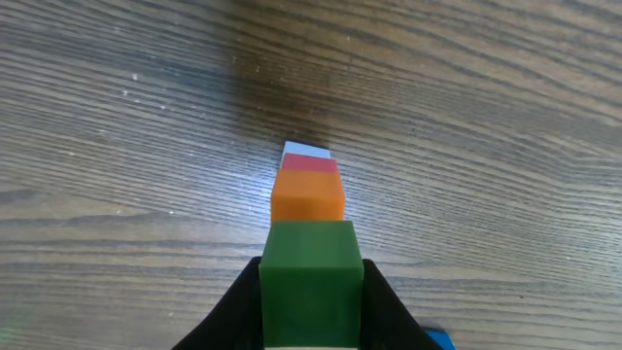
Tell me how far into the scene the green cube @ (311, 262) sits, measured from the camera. About 0.085 m
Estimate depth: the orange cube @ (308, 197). About 0.118 m
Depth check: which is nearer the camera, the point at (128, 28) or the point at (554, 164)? The point at (128, 28)
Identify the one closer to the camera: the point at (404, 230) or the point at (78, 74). The point at (78, 74)
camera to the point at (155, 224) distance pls About 0.199 m
